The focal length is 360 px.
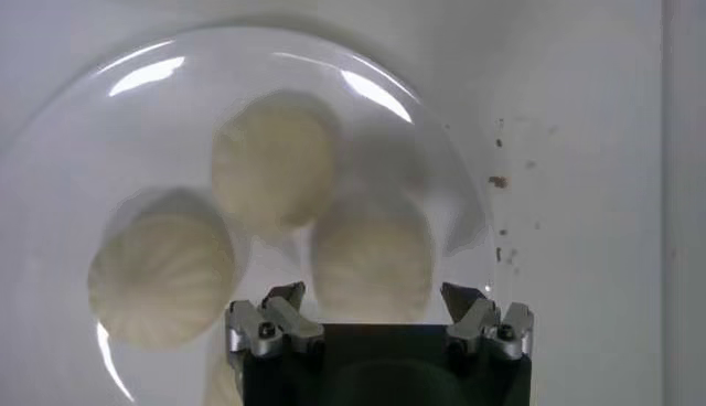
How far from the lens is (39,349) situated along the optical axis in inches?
8.36

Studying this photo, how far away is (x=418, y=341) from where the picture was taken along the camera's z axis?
0.507 ft

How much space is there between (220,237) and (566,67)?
288 mm

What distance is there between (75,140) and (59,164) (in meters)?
0.017

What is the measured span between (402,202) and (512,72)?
13.4cm

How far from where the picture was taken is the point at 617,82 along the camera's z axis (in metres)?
0.288

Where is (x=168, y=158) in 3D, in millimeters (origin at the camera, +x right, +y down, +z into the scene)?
(-119, -29, 227)

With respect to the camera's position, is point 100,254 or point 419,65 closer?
point 100,254

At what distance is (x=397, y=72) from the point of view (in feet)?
0.851

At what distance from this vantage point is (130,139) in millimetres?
218

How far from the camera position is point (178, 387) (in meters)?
0.233

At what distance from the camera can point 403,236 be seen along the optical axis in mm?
255

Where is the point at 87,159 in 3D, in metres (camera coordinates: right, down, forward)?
(-0.160, -0.027, 0.213)

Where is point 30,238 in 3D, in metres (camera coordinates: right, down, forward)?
(-0.189, 0.020, 0.207)

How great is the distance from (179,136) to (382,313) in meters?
0.179

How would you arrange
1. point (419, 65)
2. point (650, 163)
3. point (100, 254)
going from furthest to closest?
point (650, 163)
point (419, 65)
point (100, 254)

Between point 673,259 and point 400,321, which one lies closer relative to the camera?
point 400,321

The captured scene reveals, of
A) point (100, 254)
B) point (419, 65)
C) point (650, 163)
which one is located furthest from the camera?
point (650, 163)

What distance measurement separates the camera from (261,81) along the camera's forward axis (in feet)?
0.741

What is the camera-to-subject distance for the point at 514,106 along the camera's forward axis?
27.4 cm

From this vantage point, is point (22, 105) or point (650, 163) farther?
point (650, 163)

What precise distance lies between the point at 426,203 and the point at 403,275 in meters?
0.053

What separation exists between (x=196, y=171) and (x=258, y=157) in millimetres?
40
